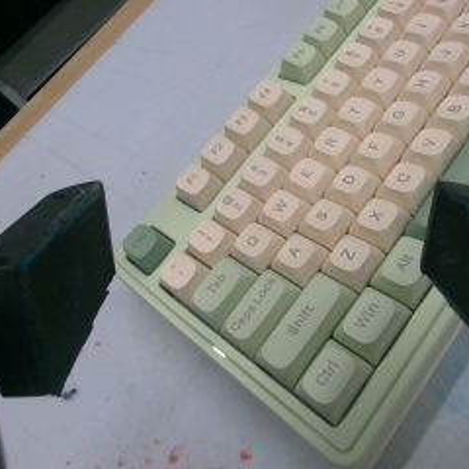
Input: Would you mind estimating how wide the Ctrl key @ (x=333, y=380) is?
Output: Side to side, the width of the Ctrl key @ (x=333, y=380) is about 16mm.
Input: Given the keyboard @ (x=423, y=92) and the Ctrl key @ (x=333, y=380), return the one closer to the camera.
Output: Of the keyboard @ (x=423, y=92) and the Ctrl key @ (x=333, y=380), nearest the camera position is the Ctrl key.
